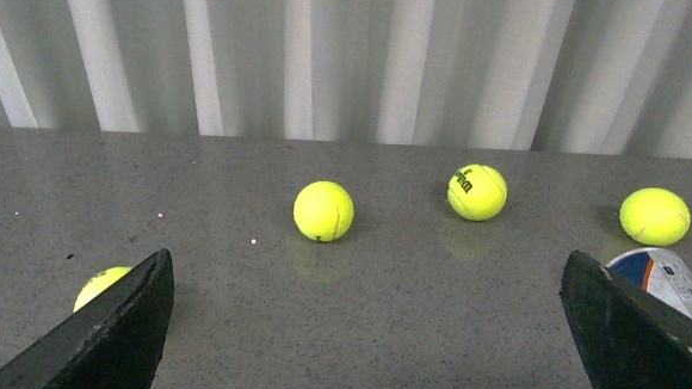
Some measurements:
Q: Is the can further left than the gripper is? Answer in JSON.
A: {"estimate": false}
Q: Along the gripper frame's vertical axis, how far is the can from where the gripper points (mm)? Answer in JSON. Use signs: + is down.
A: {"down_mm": 221}
